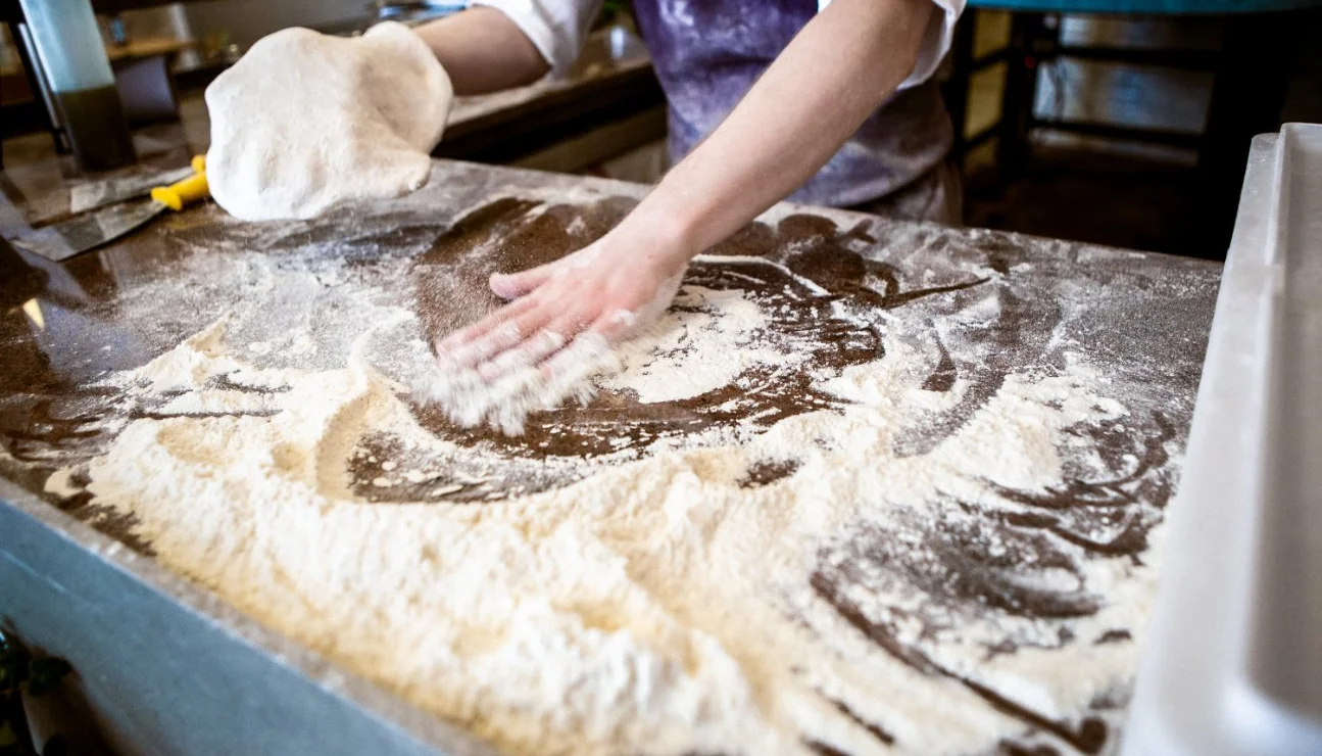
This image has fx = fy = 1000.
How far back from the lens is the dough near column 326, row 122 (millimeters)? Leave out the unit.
745
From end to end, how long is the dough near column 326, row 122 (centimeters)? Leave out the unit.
19.0
